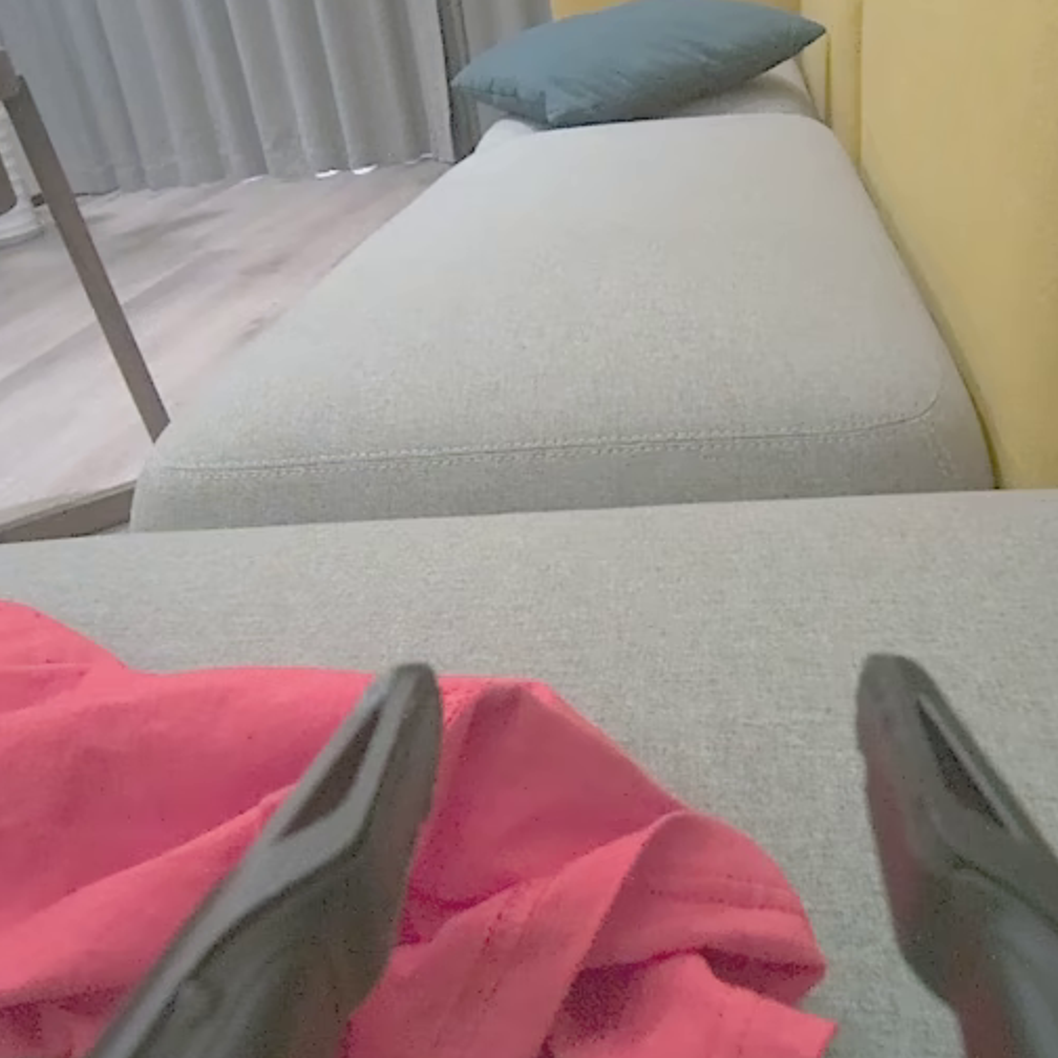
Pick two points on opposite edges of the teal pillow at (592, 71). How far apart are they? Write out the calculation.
Actual span ≈ 52.8 cm
Edges: (480, 103), (794, 15)
Apparent span = √((794 − 480)² + (103 − 15)²) = 326 px
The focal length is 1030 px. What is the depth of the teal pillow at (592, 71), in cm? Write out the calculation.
Distance = focal length × actual span ÷ apparent span = 1030 × 52.8 ÷ 326 = 166.8 cm
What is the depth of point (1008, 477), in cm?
63.7
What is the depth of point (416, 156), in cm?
364.6
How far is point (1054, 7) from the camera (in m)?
0.526
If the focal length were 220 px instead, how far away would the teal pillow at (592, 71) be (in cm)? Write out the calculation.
Distance = focal length × actual span ÷ apparent span = 220 × 52.8 ÷ 326 = 35.6 cm
